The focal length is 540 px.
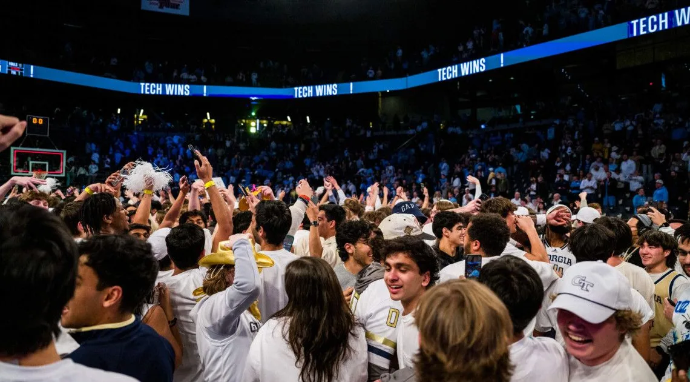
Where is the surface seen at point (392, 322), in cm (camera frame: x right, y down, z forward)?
(26, 72, 294)

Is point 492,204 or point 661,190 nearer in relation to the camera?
point 492,204

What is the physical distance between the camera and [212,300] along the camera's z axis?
2.94m

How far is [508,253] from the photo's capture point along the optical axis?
13.1 feet

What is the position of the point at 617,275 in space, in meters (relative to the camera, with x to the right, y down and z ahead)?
(1.07, 0.33, 2.11)

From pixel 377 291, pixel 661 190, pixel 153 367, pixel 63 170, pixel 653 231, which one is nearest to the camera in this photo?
pixel 153 367

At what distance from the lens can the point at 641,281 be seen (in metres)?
3.87

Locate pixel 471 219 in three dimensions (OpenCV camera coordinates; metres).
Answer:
(0.90, 0.20, 3.84)

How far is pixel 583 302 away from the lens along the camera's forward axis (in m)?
2.02

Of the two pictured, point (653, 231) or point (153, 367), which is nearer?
point (153, 367)

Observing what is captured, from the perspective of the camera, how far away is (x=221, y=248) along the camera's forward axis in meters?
3.25

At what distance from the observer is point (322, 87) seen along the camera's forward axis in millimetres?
28844

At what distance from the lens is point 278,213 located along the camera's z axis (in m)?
3.89

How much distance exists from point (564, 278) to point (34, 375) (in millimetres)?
1858

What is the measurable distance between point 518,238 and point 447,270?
172cm

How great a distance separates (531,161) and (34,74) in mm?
21685

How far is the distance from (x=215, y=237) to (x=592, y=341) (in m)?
3.08

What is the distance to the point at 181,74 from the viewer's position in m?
29.8

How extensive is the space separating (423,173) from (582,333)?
21385 millimetres

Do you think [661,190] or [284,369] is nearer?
[284,369]

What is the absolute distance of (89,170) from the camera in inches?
909

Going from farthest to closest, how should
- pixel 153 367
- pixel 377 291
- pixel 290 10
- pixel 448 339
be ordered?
1. pixel 290 10
2. pixel 377 291
3. pixel 153 367
4. pixel 448 339

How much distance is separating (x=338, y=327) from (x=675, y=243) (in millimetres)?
3226
